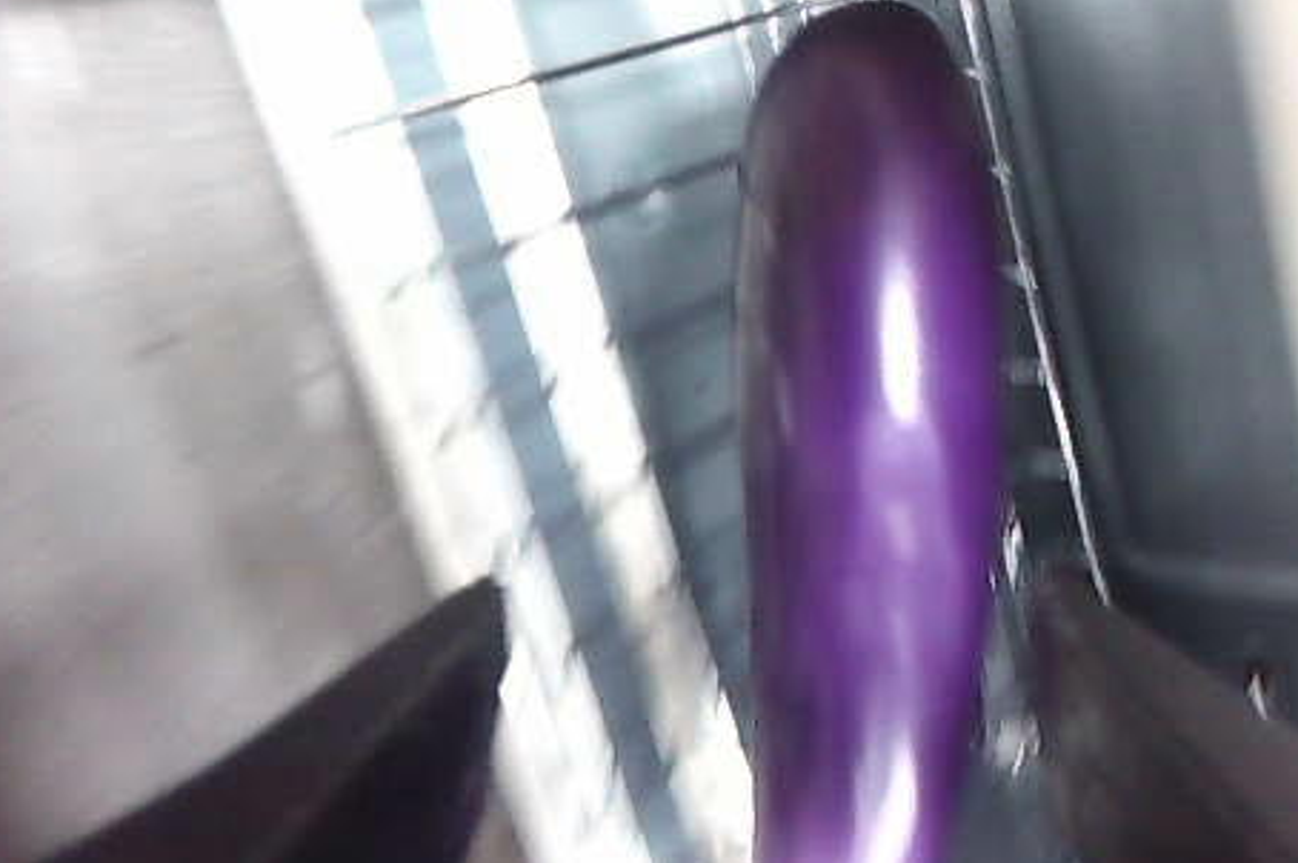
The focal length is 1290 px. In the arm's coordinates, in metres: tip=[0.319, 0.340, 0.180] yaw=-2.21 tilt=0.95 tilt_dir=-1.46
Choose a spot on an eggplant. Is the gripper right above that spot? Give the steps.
Eggplant: pixel (870, 250)
Spot straight below the gripper: (120, 591)
Error right in the image ≈ 0.049 m
Error up in the image ≈ 0.051 m
Image right, in the arm's axes = (cos(yaw), sin(yaw)) = (cos(-2.21), sin(-2.21)) = (-0.597, -0.803)
Image up, in the arm's axes = (-sin(yaw), cos(yaw)) = (0.803, -0.597)
Move = error right × image right + error up × image up = 0.049 × (-0.597, -0.803) + 0.051 × (0.803, -0.597) = (0.012, -0.070) m
New position = tip + move = (0.319, 0.340) + (0.012, -0.070) = (0.331, 0.270) m
Length of the move = √(0.012² + (-0.070)²) = 0.071 m
Lined up (within 0.02 m)? 0.071 ≥ 0.02, so no
